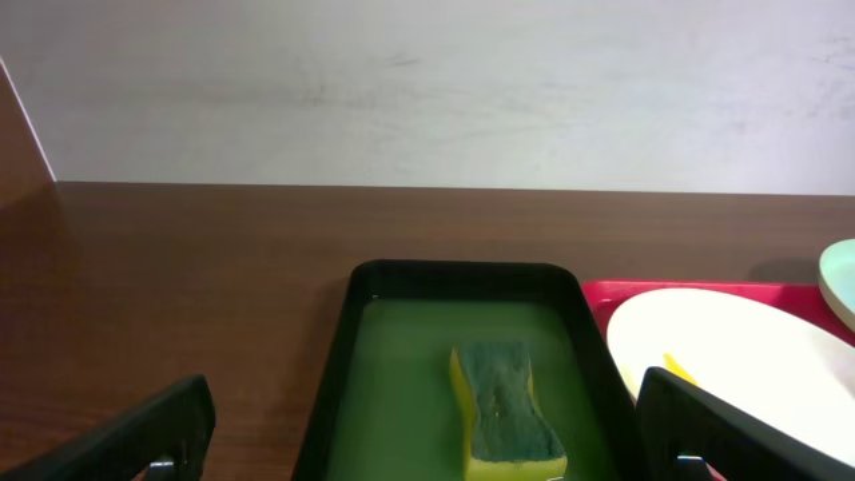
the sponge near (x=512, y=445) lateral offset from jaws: 4.7cm to the right
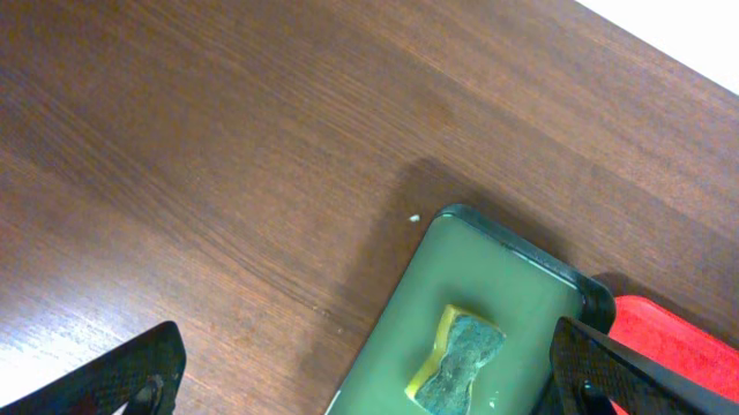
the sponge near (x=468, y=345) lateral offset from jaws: 8.9cm to the right
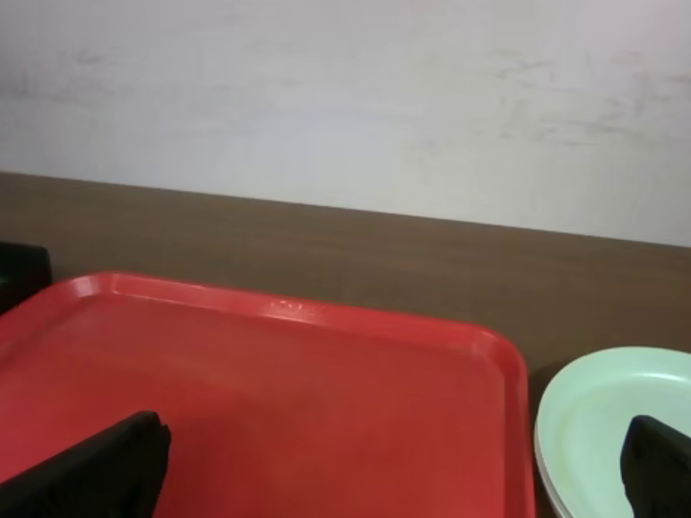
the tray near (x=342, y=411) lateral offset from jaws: 3.5cm to the left
